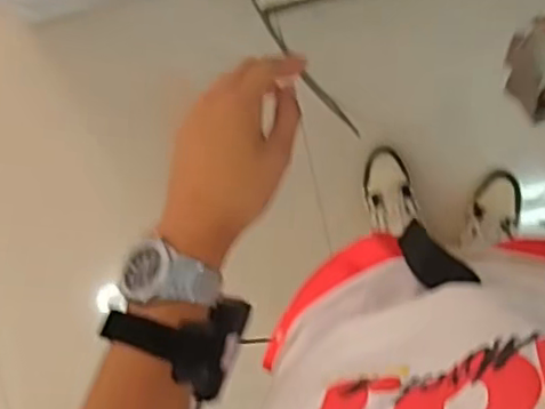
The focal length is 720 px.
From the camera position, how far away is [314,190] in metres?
1.657

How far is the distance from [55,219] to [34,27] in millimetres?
573

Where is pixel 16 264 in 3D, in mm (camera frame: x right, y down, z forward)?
(-753, 170, 2233)

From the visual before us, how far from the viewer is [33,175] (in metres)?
2.065

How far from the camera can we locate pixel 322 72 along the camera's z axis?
1.677 metres

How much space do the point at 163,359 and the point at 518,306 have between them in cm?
22.3

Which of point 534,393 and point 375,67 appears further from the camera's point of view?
point 375,67

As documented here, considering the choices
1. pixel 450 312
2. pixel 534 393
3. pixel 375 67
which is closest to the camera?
pixel 534 393

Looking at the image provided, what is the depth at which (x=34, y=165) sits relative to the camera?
206.4cm

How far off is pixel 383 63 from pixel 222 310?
4.116 ft

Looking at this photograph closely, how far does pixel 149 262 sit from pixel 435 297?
7.43 inches

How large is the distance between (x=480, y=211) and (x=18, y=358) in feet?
4.636

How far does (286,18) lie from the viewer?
5.234 feet

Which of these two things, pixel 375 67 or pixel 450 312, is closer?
pixel 450 312

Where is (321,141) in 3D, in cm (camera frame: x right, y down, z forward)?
(11.3, -14.6, 162.3)

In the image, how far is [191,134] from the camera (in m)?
0.501

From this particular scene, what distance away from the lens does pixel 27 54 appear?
1.980 metres

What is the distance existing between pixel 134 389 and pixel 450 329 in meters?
0.196

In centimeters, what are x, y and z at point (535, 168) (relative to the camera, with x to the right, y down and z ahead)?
(81.5, -11.4, 218.8)

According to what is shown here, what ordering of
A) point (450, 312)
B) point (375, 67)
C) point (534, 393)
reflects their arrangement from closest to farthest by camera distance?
point (534, 393) < point (450, 312) < point (375, 67)

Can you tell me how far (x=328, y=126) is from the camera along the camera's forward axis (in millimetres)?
1601

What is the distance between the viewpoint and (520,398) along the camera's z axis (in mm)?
343
